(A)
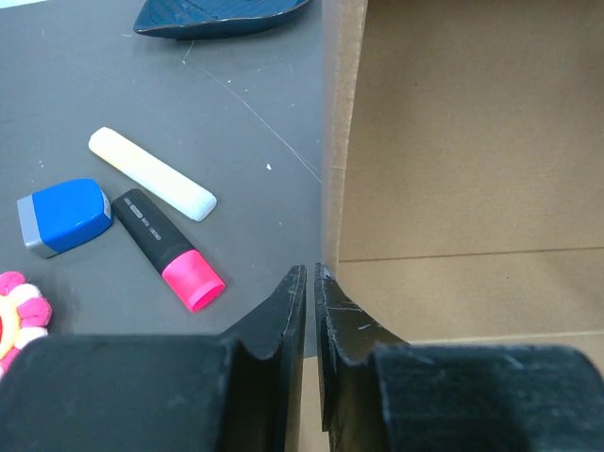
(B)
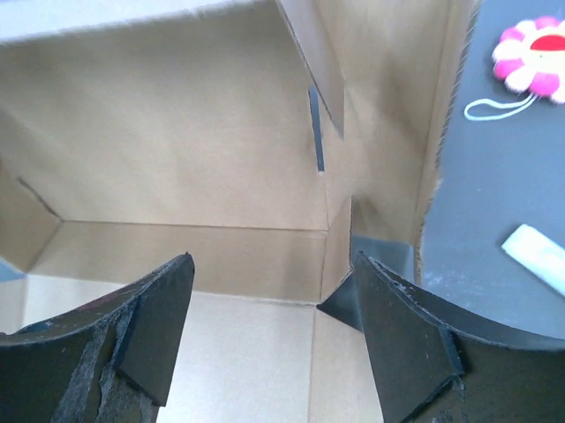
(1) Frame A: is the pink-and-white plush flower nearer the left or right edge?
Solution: left
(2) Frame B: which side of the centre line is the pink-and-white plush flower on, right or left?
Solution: right
